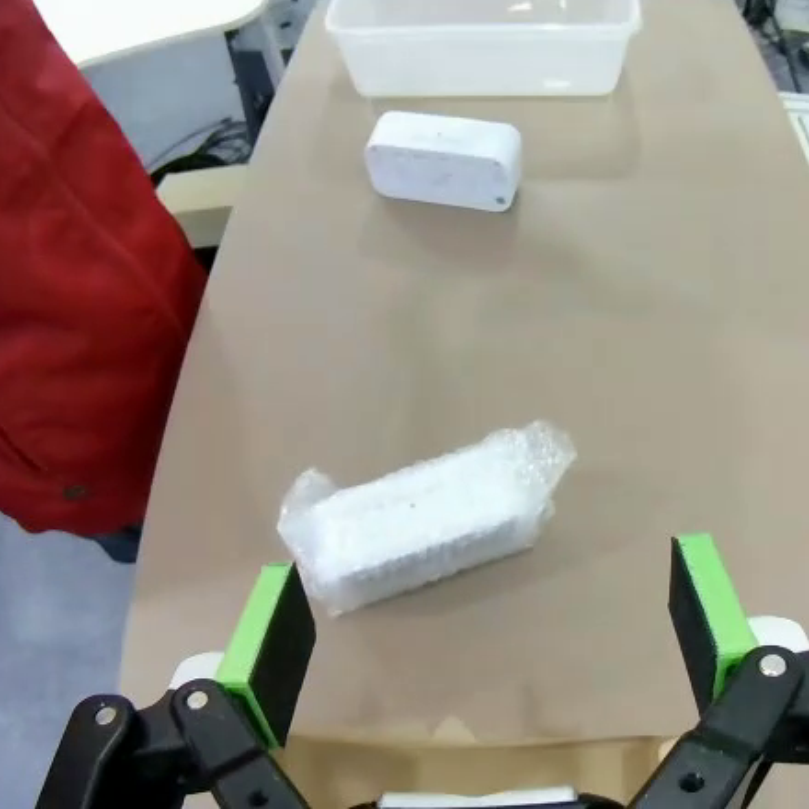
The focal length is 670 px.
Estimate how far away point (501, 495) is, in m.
0.387
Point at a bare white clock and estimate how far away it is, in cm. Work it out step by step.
Position in the image: (444, 160)
Edges: (364, 150), (519, 170)
Size in the image = √((519 - 364)² + (170 - 150)²) = 156 px
Physical size ≈ 14.0 cm
Depth = focal length · physical size / size in the image = 670 · 14.0 / 156 = 60.1 cm
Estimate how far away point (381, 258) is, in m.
0.585
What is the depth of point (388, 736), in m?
0.389
